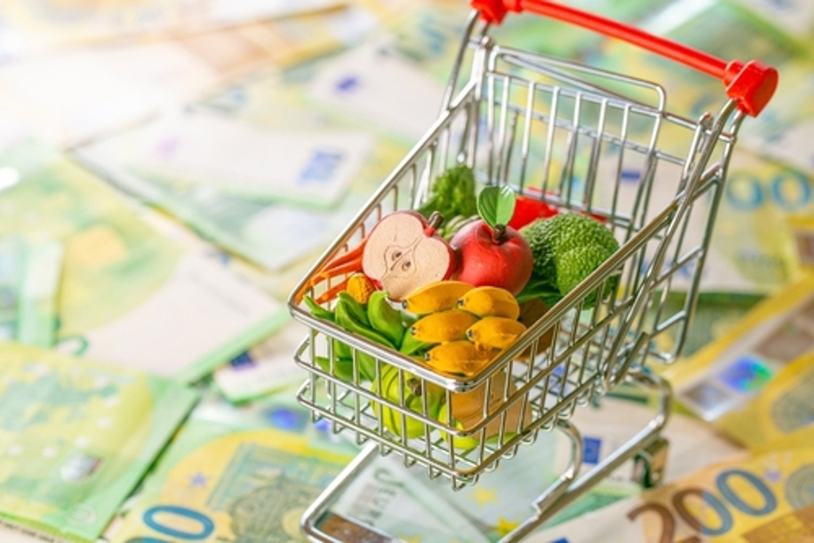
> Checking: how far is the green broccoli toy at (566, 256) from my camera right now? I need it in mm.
403
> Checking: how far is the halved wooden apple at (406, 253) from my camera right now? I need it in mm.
396
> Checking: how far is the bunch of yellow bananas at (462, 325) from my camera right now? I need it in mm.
383
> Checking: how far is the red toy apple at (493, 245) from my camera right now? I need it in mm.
395
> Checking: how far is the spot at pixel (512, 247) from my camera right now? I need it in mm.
396
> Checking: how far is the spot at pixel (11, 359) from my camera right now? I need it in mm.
520
